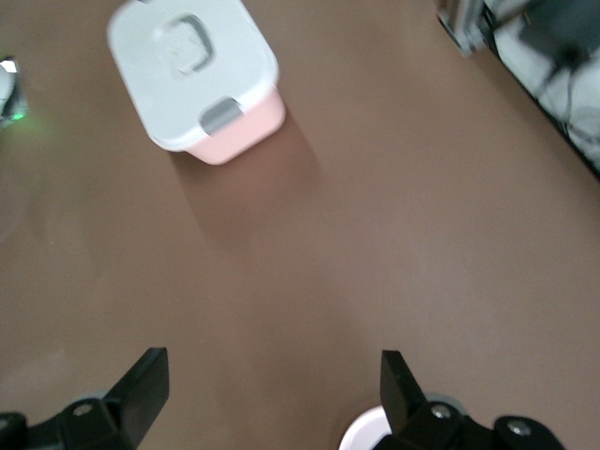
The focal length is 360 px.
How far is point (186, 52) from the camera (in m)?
0.604
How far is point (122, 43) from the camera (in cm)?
64.7
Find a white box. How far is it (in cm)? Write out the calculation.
Pixel: (197, 63)
Edge pixels: (132, 100), (266, 42)
Size in the image = sqrt((266 - 132)^2 + (100 - 42)^2) = 146 px
Real size ≈ 24.6 cm
Depth = focal length * real size / size in the image = 360 * 24.6 / 146 = 60.7 cm
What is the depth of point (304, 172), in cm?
67.4
